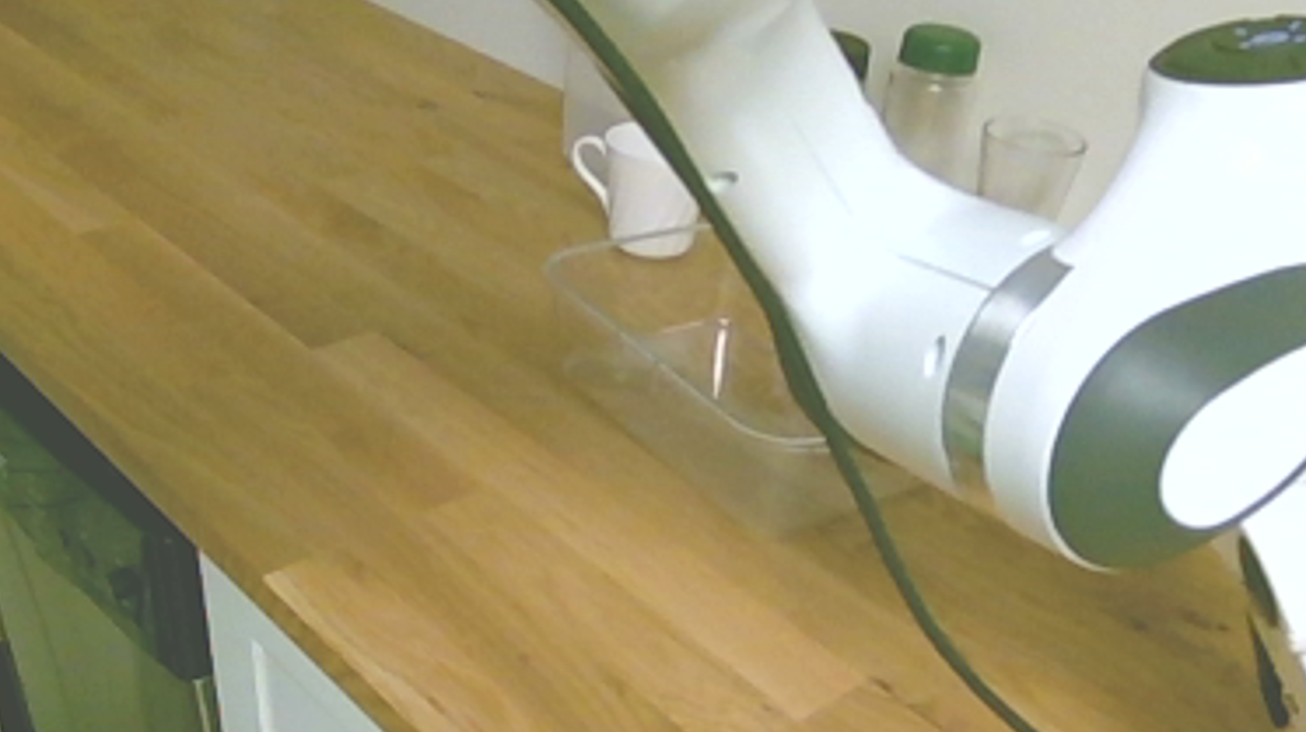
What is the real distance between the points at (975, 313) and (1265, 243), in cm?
8.2
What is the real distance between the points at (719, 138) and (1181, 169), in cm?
13.3
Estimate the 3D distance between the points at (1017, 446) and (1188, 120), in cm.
10.5
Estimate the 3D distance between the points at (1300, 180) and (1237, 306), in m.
0.042
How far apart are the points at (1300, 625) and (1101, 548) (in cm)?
8.7
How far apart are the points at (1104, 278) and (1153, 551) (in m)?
0.081
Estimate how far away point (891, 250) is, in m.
0.455
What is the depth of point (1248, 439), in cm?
39.1
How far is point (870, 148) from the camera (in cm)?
44.4
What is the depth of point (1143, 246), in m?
0.388
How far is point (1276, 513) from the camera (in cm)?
46.0
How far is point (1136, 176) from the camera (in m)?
0.400
